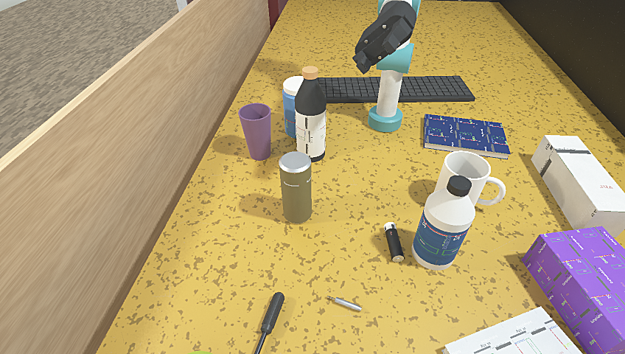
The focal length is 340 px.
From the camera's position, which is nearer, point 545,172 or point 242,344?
point 242,344

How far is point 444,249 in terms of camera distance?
0.520 metres

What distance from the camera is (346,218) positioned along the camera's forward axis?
641 millimetres

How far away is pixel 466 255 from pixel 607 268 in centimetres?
18.3

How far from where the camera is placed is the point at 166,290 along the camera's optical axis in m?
0.536

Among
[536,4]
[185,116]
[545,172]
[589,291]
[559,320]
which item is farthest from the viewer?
[536,4]

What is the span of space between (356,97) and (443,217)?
1.751ft

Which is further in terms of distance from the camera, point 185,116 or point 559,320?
point 185,116

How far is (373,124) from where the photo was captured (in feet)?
2.754

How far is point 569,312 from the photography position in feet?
1.591

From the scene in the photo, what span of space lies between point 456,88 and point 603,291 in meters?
0.653

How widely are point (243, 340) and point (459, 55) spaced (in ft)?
3.656

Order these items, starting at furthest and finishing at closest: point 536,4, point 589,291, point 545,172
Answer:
point 536,4
point 545,172
point 589,291

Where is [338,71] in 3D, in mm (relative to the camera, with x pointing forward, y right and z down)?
(1083, 83, -332)

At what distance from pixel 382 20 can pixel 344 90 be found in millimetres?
472

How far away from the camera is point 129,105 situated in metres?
0.690

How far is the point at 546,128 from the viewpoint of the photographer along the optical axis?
850 millimetres

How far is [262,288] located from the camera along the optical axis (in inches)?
21.14

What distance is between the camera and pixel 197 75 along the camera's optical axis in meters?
0.993

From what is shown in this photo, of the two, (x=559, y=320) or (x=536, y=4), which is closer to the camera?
(x=559, y=320)

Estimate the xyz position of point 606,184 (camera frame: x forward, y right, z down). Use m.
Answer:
(0.606, 0.521, 0.014)

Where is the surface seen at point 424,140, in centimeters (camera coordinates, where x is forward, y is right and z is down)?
(81.5, 26.6, -8.7)

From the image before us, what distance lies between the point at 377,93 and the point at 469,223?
1.812 feet
